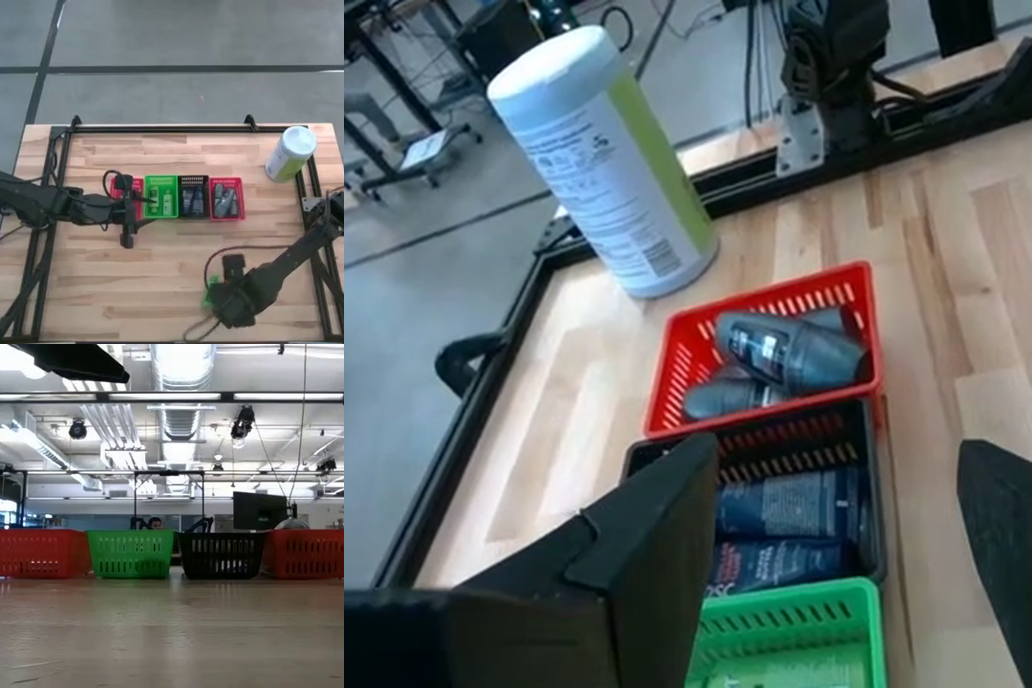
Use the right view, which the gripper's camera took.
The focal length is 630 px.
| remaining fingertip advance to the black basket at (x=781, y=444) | 0.244 metres. |
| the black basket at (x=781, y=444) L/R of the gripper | Left. |
